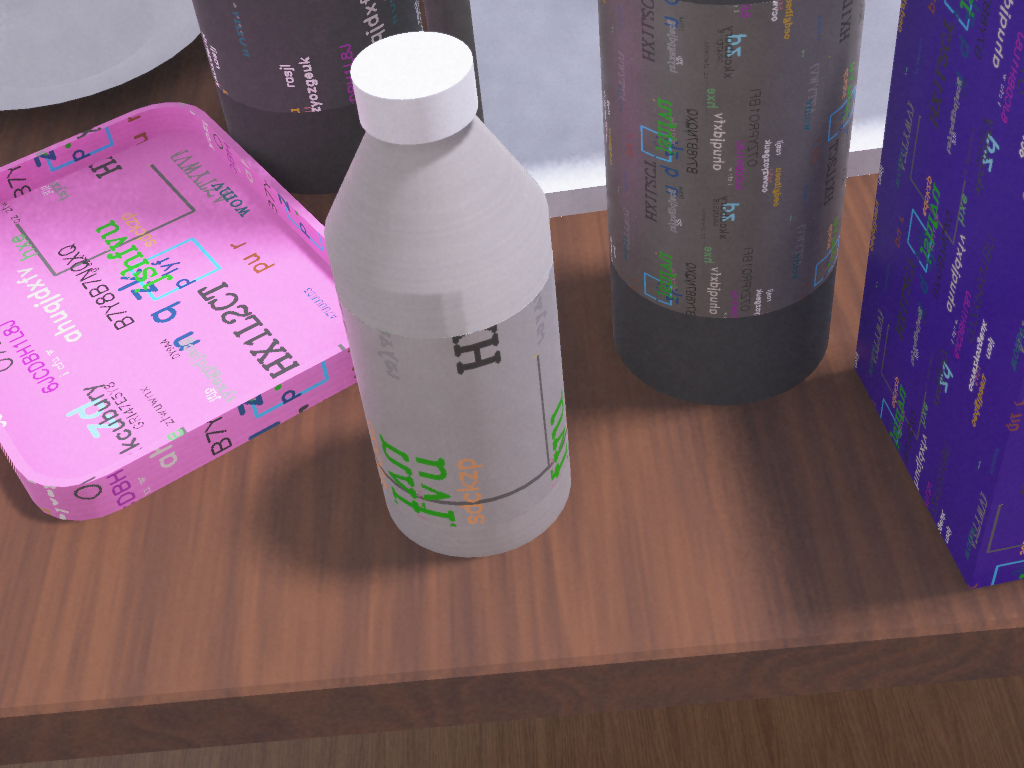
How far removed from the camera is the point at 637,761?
3.943ft

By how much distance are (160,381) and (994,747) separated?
3.075 ft

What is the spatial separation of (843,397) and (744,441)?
3.9cm

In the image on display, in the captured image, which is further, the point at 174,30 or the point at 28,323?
the point at 174,30

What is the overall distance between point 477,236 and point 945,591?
17.6 cm

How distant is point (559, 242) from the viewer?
0.527 meters

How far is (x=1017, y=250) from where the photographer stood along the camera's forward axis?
32.6 cm

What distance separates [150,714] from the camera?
40.1cm

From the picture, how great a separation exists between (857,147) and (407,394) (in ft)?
0.809

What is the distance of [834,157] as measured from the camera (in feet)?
1.322

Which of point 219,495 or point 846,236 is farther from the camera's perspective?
point 846,236

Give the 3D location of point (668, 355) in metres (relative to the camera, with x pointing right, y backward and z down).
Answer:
(0.052, -0.451, -0.009)

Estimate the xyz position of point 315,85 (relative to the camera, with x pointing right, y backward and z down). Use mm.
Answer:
(-76, -525, -115)

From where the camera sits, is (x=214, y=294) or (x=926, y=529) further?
(x=214, y=294)

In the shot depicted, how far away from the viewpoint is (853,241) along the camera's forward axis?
0.512 metres

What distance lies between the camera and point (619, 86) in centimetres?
39.3

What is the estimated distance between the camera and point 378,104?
32.6cm

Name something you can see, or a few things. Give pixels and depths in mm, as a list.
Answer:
- tray [154,309]: 515 mm
